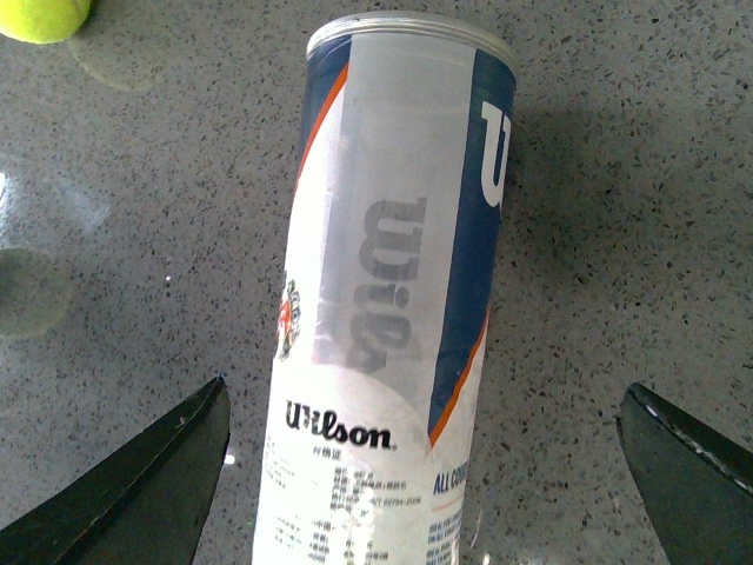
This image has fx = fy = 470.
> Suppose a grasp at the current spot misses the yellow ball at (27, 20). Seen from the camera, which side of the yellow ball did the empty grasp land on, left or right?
Right.
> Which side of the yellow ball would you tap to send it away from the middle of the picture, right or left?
Right.
